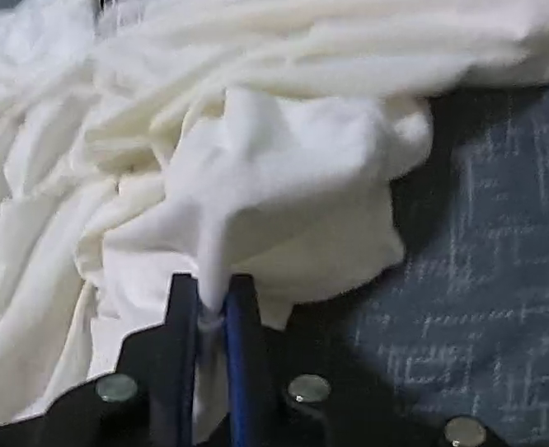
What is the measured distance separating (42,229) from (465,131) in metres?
0.174

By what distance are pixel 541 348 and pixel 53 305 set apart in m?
0.166

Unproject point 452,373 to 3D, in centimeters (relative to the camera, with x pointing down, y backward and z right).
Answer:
(4.2, -12.8, 4.9)

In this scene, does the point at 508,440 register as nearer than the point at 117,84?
Yes

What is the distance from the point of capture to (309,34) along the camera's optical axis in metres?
0.169

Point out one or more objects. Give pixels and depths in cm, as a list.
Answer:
- white garment [209, 89]: 16.8 cm

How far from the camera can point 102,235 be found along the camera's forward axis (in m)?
0.167

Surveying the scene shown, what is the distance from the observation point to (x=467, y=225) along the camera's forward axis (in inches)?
5.72

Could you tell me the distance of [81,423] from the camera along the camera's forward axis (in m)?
0.072

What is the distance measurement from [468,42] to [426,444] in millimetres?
123

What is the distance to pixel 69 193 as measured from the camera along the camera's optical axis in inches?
8.17

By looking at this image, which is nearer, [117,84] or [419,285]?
[419,285]

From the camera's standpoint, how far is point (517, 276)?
0.431 ft

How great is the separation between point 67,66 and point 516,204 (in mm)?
211

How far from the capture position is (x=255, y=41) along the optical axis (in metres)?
0.182

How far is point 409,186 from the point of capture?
16.1 cm

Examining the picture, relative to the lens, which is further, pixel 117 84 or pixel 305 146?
pixel 117 84

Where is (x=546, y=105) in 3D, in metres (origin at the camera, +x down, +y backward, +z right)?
(-0.036, -0.149, 0.093)
